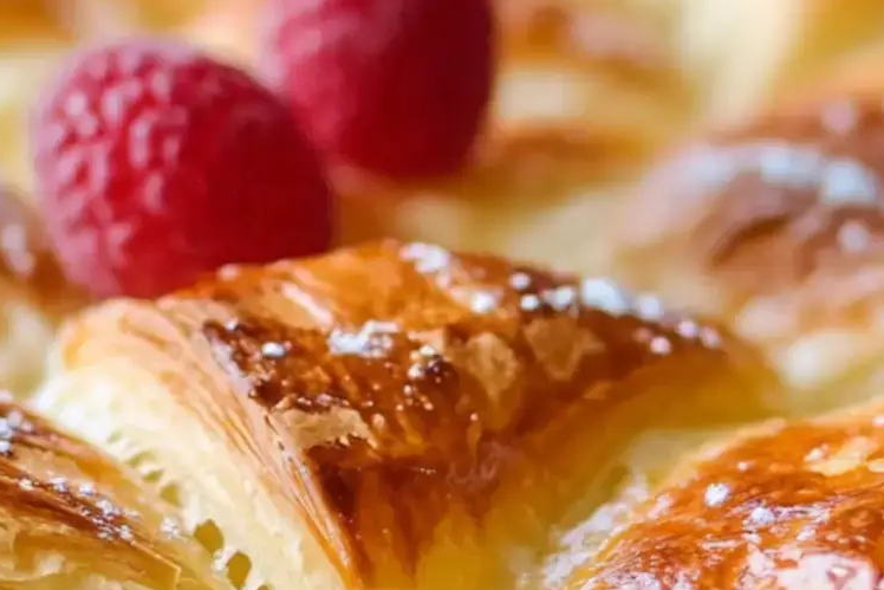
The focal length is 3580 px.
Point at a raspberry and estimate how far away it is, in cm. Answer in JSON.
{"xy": [171, 168], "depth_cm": 26.5}
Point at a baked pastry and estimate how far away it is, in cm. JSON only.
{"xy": [363, 484], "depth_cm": 24.2}
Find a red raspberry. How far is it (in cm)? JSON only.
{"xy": [384, 27], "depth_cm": 27.9}
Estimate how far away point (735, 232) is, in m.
0.278
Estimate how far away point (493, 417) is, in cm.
25.1
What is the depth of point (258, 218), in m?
0.267
